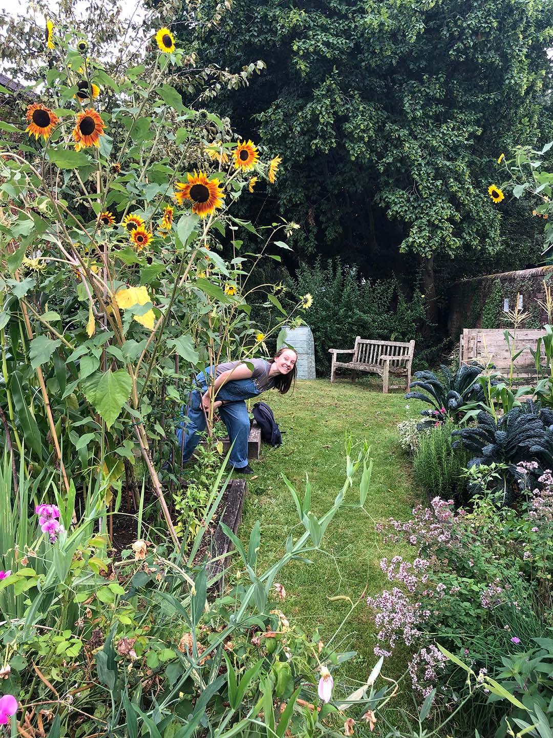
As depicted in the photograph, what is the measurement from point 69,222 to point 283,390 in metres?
2.61

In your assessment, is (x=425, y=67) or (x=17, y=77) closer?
(x=17, y=77)

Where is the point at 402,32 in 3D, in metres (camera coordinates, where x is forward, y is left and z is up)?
(10.34, -2.70, 7.18)

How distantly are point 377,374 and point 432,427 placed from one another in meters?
6.13

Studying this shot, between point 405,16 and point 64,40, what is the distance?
37.2ft

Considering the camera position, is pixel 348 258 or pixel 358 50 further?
pixel 348 258

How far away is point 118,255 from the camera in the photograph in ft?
4.04

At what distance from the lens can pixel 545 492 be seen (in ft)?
5.48

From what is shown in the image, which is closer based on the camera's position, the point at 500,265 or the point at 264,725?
the point at 264,725

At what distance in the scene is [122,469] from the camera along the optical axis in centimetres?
167

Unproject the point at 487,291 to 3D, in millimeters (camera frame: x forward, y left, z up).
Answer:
(10961, -4769, 1756)

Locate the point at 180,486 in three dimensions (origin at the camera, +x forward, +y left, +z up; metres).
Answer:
(2.24, 0.44, -0.54)

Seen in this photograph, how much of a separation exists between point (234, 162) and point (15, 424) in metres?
1.18

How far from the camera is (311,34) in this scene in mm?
10094

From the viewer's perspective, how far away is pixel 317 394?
7.87 m

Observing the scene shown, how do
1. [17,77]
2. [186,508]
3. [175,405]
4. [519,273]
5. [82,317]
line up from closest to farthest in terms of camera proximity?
[82,317] → [186,508] → [175,405] → [17,77] → [519,273]

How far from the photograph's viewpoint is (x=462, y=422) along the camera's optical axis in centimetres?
342

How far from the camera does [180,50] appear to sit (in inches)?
79.1

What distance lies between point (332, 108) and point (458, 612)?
10.7 meters

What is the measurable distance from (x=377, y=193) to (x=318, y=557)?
10105mm

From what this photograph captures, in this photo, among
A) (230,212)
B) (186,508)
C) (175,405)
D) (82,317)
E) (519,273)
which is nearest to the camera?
(82,317)

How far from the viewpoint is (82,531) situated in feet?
2.92

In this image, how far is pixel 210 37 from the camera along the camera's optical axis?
1064cm
